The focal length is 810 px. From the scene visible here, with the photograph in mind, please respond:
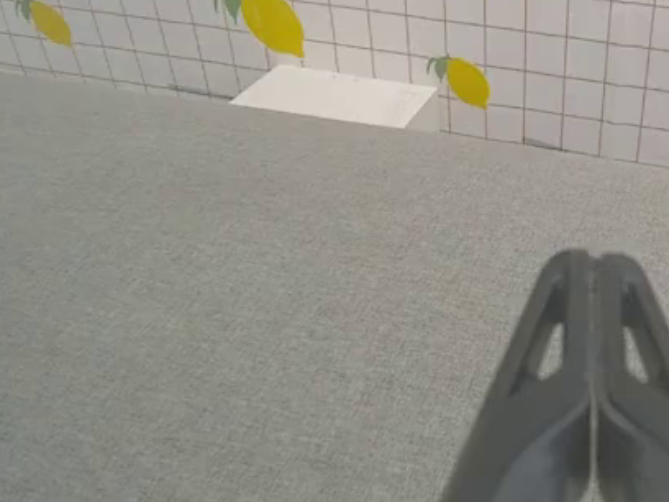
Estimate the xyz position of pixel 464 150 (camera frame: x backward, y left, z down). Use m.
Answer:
(-0.425, -0.068, -0.053)

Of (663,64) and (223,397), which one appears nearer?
(223,397)

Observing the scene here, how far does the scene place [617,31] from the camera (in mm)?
780

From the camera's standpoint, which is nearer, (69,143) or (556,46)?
(69,143)

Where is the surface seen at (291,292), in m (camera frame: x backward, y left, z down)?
(-0.338, 0.016, 0.017)

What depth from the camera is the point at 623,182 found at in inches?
15.13

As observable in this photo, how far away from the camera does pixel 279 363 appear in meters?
0.307

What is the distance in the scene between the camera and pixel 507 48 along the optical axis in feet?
2.794

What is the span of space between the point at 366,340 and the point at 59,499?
0.106m

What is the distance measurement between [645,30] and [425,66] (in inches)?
10.11

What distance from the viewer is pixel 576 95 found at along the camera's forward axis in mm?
843

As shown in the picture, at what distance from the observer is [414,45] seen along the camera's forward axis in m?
0.904

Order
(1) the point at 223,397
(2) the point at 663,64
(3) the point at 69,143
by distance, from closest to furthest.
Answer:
(1) the point at 223,397 → (3) the point at 69,143 → (2) the point at 663,64

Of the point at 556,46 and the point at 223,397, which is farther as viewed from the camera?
the point at 556,46

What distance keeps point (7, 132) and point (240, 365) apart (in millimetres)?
241

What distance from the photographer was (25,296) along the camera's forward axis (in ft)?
1.163

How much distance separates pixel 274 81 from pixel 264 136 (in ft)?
1.767

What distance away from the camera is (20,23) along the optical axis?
45.28 inches

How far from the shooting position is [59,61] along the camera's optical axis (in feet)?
3.771

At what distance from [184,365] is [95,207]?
12.3cm

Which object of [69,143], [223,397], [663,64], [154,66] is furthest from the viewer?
[154,66]

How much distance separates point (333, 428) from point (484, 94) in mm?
683

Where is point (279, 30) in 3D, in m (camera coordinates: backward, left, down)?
(-0.974, 0.062, -0.256)
